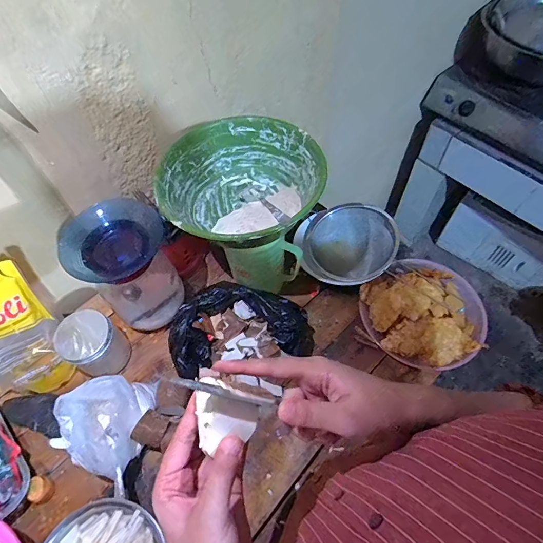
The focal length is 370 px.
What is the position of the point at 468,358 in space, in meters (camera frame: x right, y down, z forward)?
(0.333, 0.147, 0.626)

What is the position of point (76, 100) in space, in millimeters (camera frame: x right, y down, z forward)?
(-279, -244, 529)

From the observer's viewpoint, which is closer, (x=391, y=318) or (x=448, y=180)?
(x=391, y=318)

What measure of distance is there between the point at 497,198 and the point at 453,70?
46.3 cm

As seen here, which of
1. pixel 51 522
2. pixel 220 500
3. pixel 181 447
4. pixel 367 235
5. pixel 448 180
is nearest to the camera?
pixel 220 500

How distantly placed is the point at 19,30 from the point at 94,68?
95mm

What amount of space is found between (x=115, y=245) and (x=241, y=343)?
0.834ft

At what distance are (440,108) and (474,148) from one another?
0.192 m

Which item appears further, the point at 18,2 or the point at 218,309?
the point at 218,309

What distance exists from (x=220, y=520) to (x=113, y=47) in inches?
22.93

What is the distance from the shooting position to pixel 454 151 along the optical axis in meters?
1.291

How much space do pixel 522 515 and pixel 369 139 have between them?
1487mm

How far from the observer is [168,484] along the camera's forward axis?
0.273m

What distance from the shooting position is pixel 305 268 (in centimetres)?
70.3

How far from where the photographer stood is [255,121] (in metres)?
0.596

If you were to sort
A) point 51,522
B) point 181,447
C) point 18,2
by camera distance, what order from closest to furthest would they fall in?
point 181,447 < point 18,2 < point 51,522

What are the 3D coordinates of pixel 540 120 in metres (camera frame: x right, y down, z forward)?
(0.822, -0.461, 1.131)

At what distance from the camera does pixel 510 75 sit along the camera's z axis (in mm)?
1149

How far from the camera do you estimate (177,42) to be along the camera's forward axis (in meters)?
0.580

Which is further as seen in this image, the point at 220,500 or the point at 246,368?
the point at 246,368

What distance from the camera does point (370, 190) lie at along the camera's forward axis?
1.751 meters

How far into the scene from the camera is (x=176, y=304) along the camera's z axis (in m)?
0.704

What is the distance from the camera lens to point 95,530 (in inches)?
19.01
